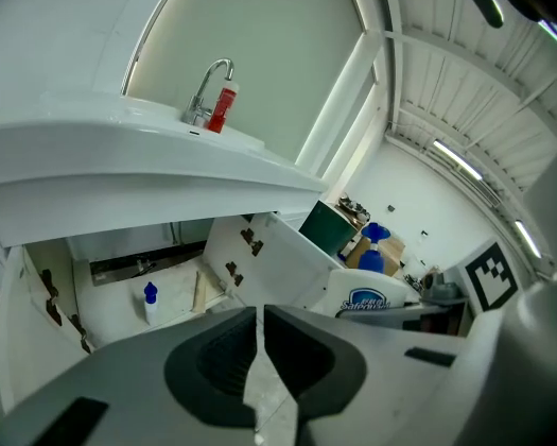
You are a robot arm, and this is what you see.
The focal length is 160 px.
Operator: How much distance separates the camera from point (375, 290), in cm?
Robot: Around 14.4 centimeters
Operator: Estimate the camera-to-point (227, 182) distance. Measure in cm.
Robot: Around 27.4 centimeters
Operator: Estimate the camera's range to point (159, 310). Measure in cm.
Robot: Around 43.7 centimeters
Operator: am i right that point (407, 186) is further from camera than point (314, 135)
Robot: Yep
